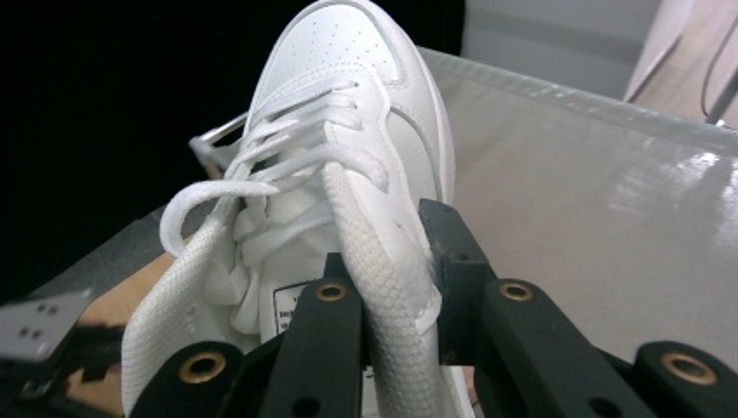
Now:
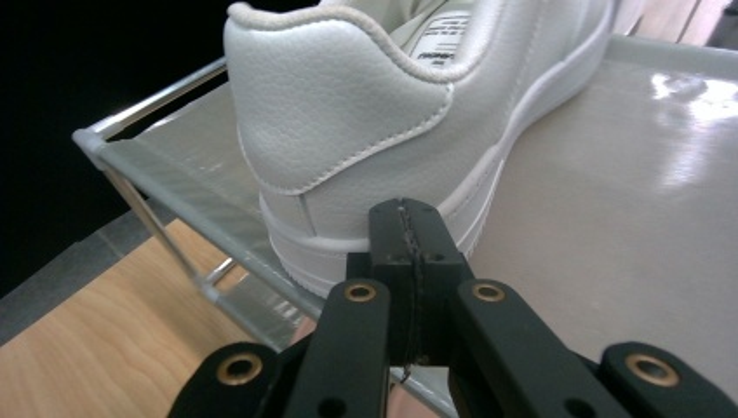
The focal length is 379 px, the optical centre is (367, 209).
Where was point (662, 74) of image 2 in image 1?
[603, 122]
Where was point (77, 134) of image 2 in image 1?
[194, 141]
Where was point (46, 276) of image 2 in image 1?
[110, 248]
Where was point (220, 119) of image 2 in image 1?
hidden
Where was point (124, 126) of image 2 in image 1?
[223, 137]
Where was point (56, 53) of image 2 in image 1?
[138, 59]
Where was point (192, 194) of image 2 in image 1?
hidden
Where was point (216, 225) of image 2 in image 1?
hidden
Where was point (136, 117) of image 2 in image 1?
[231, 131]
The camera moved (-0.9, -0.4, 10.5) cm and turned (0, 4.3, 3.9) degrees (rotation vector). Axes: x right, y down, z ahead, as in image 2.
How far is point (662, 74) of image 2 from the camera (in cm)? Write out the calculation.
Match in image 1: (603, 122)
Lens distortion: small
Without the rotation = (603, 122) rotated by (0, -4.3, -3.9) degrees = (559, 111)
Parallax in x = 559 − 662 = -103 px
Pixels from centre = 559 − 367 = 192 px
Depth = (focal length × move right − pixels from centre × move ahead) / parallax = (379 × (-0.9) − 192 × 10.5) / (-103) = (-341.1 − 2016) / (-103) = -2357.1 / (-103) = 22.9 cm
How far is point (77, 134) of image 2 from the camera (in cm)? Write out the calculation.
Match in image 1: (194, 141)
Lens distortion: small
Without the rotation = (194, 141) rotated by (0, -4.3, -3.9) degrees = (154, 152)
Parallax in x = 154 − 77 = 77 px
Pixels from centre = 154 − 367 = -213 px
Depth = (focal length × move right − pixels from centre × move ahead) / parallax = (379 × (-0.9) − (-213) × 10.5) / 77 = (-341.1 − (-2236.5)) / 77 = 1895.4 / 77 = 24.6 cm
